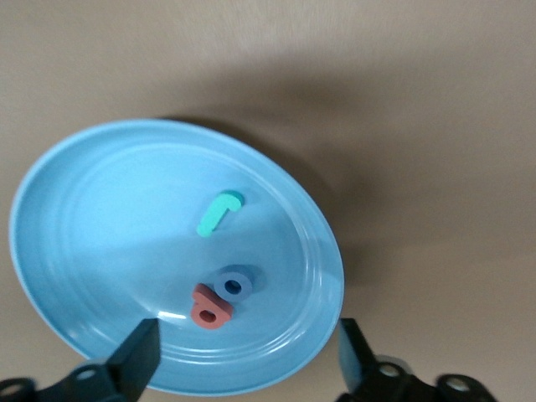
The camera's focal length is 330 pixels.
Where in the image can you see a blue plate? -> 75,210
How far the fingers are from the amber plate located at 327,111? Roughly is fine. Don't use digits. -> Not in the image.
